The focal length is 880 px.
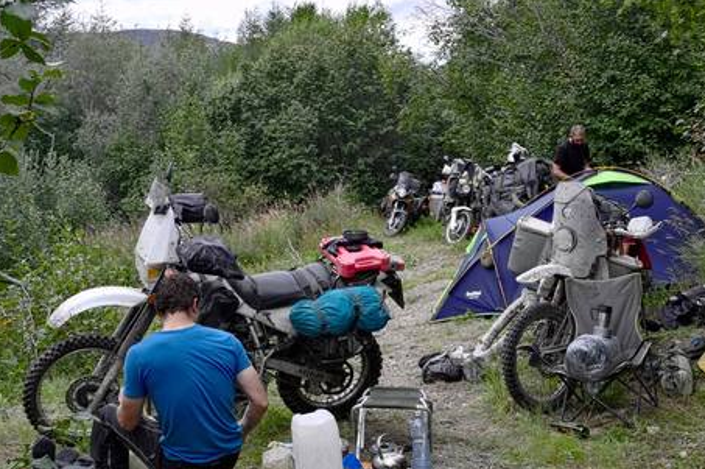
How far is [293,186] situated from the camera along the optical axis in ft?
63.6

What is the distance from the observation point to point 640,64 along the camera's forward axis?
13.2 meters

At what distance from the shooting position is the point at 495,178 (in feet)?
39.5

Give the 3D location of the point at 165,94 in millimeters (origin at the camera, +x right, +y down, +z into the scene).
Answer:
(-5371, -4026, 25536)

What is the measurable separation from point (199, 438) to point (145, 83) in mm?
22974

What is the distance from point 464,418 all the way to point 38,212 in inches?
379

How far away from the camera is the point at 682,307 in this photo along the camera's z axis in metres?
6.80

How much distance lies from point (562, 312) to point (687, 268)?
8.48 feet

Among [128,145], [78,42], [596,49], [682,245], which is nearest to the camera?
[682,245]

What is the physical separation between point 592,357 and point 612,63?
9.26m

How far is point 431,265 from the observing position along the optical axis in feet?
37.9

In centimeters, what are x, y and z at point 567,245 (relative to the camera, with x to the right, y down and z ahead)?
(140, 7, 575)

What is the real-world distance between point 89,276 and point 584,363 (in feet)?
17.9

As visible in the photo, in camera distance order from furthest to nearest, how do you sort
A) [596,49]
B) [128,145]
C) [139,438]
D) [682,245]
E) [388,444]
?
[128,145] > [596,49] > [682,245] > [388,444] > [139,438]

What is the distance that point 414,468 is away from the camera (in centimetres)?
454

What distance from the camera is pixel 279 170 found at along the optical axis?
1915cm

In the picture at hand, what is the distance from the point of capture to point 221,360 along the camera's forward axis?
12.1 feet

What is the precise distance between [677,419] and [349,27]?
1796 cm

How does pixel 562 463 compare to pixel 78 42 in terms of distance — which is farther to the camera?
pixel 78 42

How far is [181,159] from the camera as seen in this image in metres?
19.4

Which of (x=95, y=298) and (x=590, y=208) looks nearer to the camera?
(x=95, y=298)

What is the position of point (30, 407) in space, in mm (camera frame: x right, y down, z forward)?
(-1786, 958, 4886)

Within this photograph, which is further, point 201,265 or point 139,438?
point 201,265
